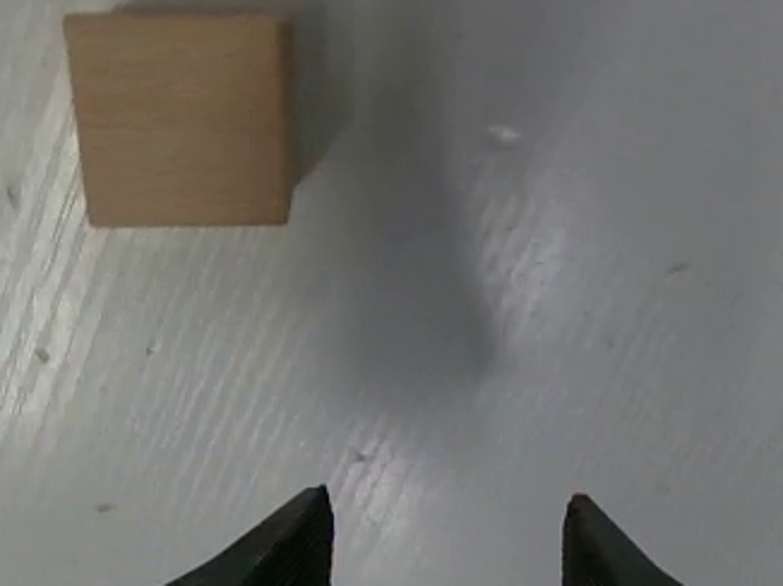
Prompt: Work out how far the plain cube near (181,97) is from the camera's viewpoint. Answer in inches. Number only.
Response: 5.3

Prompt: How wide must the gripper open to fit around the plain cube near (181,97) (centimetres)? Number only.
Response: 3.1

